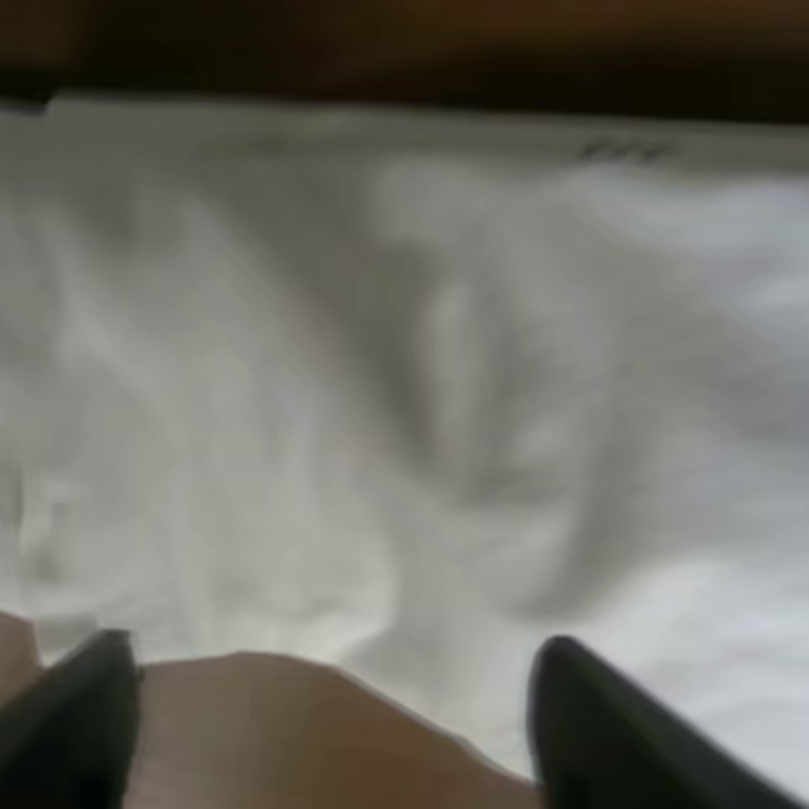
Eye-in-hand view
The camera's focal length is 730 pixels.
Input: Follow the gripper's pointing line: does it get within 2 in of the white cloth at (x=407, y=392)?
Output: Yes
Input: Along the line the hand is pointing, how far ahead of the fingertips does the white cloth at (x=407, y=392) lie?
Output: 7.0 cm
